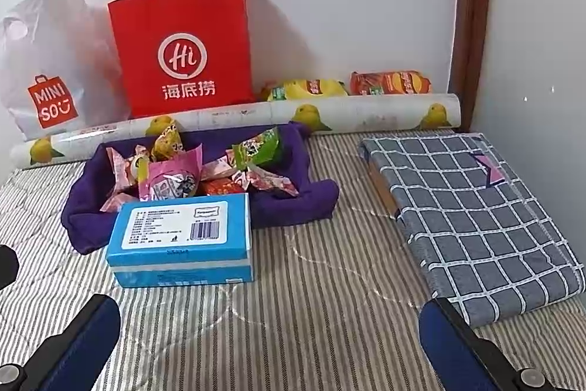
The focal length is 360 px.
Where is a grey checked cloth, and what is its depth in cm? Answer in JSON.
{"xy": [489, 251], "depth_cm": 36.4}
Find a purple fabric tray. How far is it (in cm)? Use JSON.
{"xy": [88, 227], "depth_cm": 42.8}
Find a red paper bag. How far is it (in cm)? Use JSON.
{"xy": [183, 41], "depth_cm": 54.7}
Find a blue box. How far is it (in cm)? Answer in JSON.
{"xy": [196, 240], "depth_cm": 35.9}
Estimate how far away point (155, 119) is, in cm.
58.2
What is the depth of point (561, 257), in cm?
33.5
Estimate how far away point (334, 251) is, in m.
0.417
